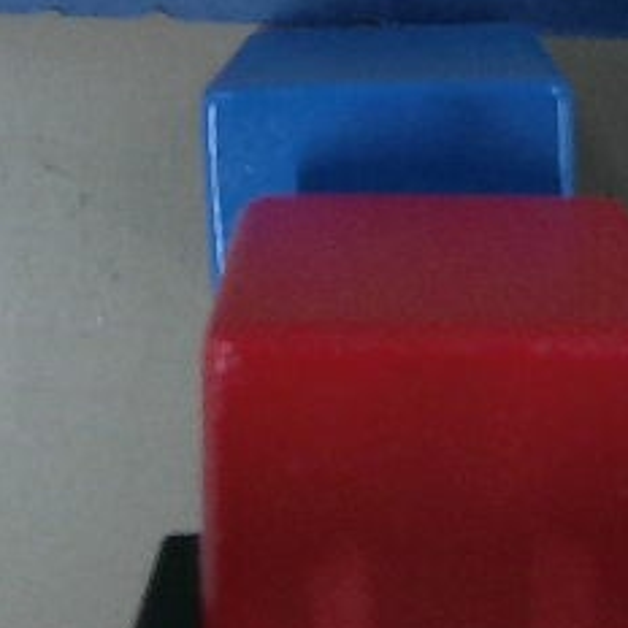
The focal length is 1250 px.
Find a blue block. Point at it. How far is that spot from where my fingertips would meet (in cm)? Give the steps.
Where the fingertips would meet: pixel (436, 605), depth: about 16.0 cm
Blue block: pixel (393, 139), depth: about 16.7 cm
Ahead = object depth - fingertip depth = 16.7 - 16.0 = 0.7 cm
Right of the fingertips: about -0.5 cm
Down from the fingertips: about -5.9 cm
Straight-line distance = sqrt(ahead^2 + right^2 + down^2) = sqrt(0.7^2 + (-0.5)^2 + (-5.9)^2) = 6.0 cm
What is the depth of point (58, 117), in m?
0.219
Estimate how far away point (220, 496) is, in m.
0.118
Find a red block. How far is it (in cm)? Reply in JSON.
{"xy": [464, 526], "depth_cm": 11.7}
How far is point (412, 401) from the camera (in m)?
0.115
